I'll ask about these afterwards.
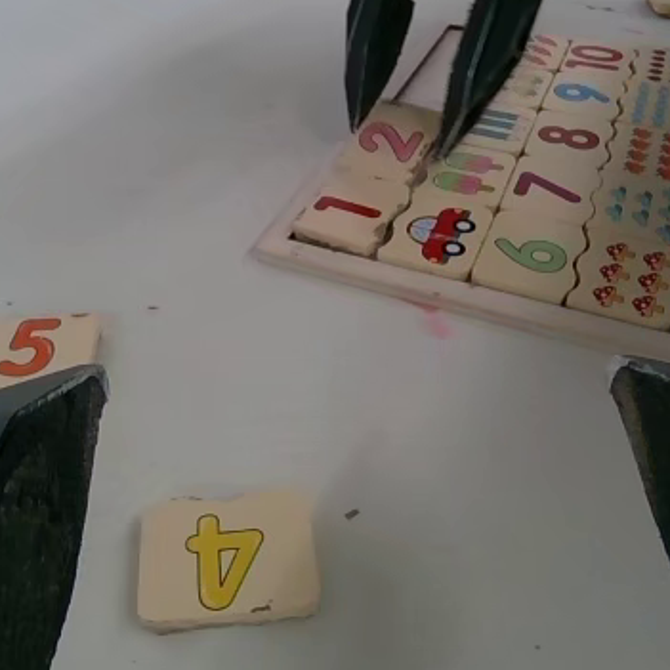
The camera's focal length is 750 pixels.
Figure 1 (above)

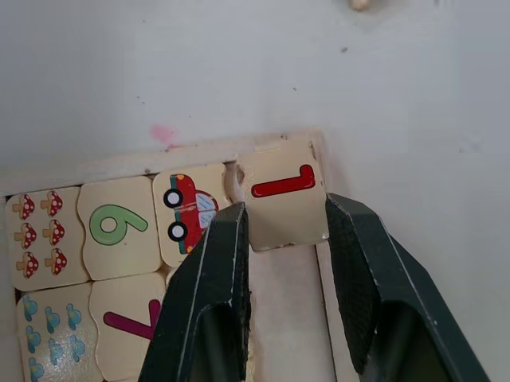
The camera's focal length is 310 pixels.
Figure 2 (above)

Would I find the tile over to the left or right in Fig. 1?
Left
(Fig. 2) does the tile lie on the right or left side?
Left
